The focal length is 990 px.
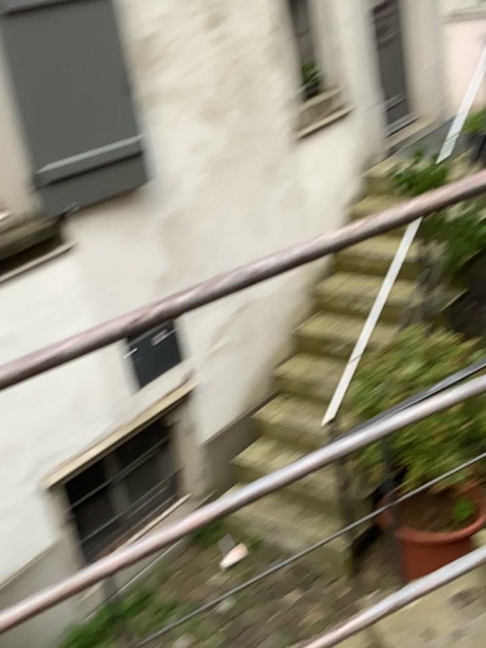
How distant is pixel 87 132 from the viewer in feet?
16.4

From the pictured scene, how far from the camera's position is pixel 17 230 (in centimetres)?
474

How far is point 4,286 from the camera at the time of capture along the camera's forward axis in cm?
479

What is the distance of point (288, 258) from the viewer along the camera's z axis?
1.39 metres

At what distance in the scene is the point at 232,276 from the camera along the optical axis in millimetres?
1447

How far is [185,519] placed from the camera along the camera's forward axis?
1.42 m

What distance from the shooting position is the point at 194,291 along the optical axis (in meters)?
1.40

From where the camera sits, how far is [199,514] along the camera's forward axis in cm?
141

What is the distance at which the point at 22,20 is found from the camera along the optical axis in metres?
4.61
